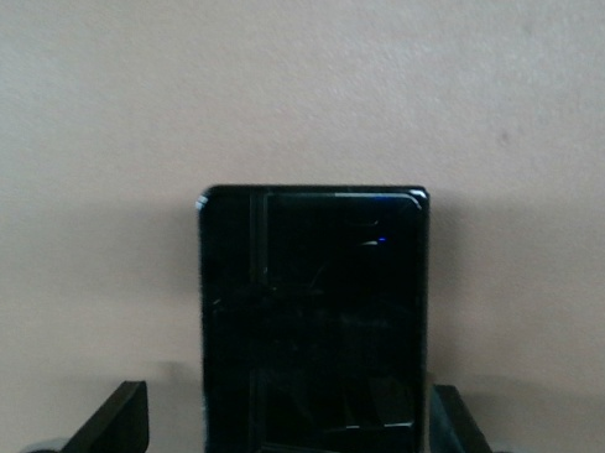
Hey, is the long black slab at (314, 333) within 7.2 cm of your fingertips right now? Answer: Yes
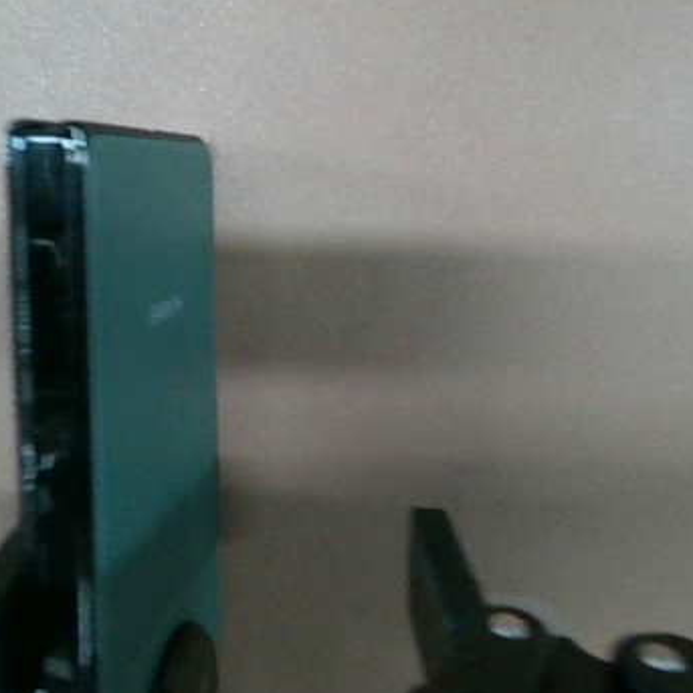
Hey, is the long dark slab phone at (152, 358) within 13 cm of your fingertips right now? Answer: Yes
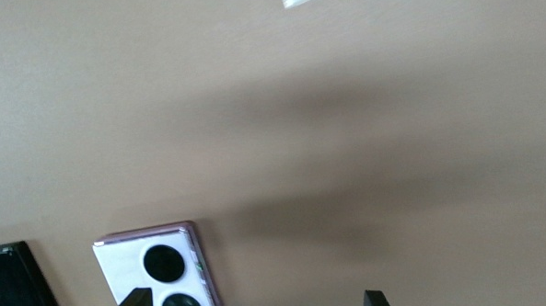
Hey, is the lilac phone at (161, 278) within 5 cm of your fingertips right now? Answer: No
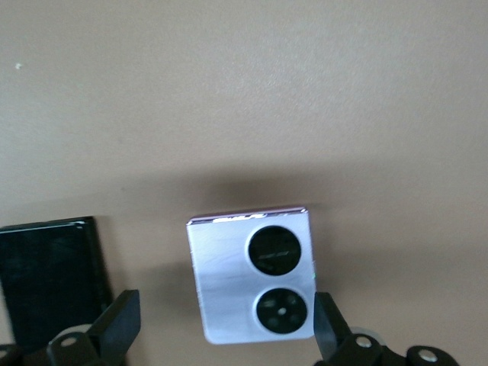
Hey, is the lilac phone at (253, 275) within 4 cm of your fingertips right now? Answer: Yes
